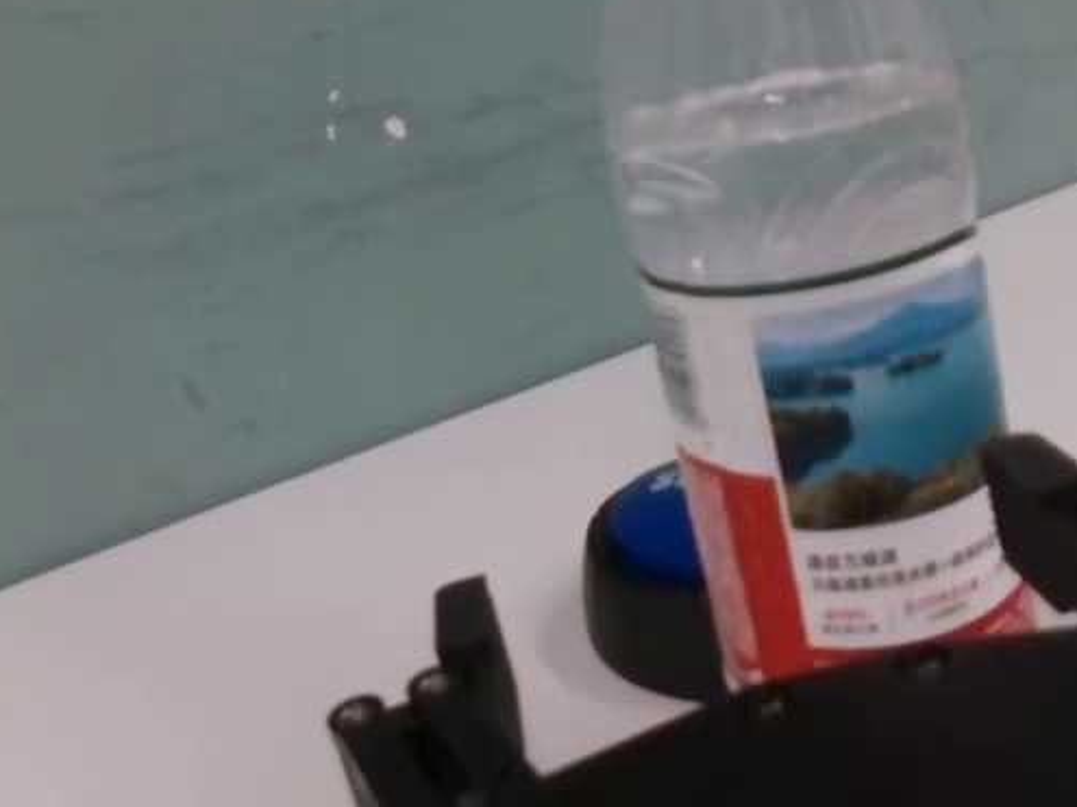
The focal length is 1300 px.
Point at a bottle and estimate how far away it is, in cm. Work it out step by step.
Pixel: (786, 116)
Edge pixels: (629, 233), (974, 172)
Size in the image = sqrt((974 - 629)^2 + (233 - 172)^2) = 350 px
Actual size ≈ 5.8 cm
Distance = focal length * actual size / size in the image = 1300 * 5.8 / 350 = 21.5 cm
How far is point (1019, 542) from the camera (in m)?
0.196
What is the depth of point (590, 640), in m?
0.365
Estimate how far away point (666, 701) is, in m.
0.330
